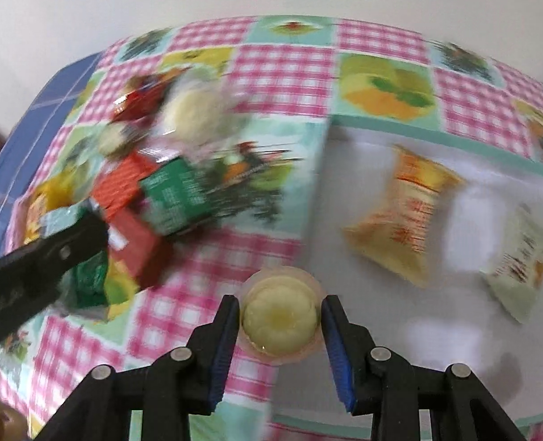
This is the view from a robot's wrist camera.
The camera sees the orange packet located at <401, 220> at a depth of 15.6 cm.
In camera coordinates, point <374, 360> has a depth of 7.0 cm.
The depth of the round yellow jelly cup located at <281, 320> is 11.0 cm.
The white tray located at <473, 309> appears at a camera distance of 15.9 cm.
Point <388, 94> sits 24.8 cm from the camera.
